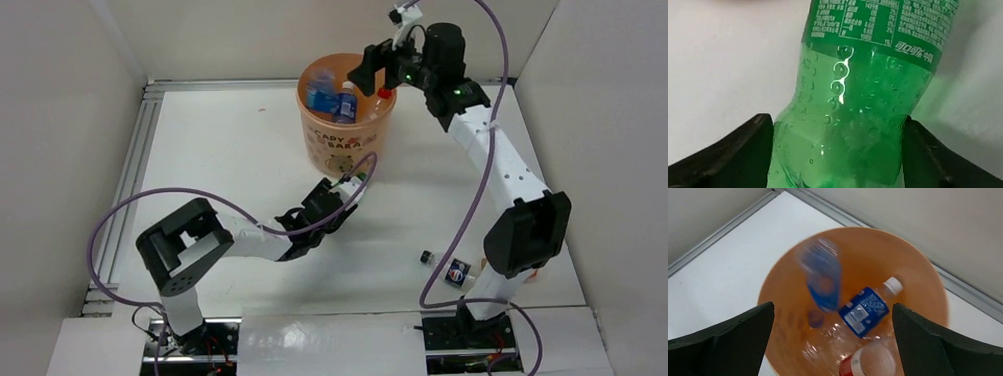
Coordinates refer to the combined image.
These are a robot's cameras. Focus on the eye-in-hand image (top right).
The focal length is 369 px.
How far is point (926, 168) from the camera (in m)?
0.099
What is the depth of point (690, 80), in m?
0.237
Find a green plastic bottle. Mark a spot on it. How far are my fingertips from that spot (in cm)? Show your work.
Where the fingertips would meet: pixel (836, 129), depth ≈ 14.9 cm
Green plastic bottle: pixel (865, 75), depth ≈ 13.0 cm
Forward = object depth - fingertip depth = 13.0 - 14.9 = -1.9 cm
Right of the fingertips ≈ 1.1 cm
Down from the fingertips ≈ -2.1 cm
Total distance = sqrt(forward^2 + right^2 + down^2) = sqrt((-1.9)^2 + 1.1^2 + (-2.1)^2) = 3.0 cm
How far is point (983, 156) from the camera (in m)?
0.163
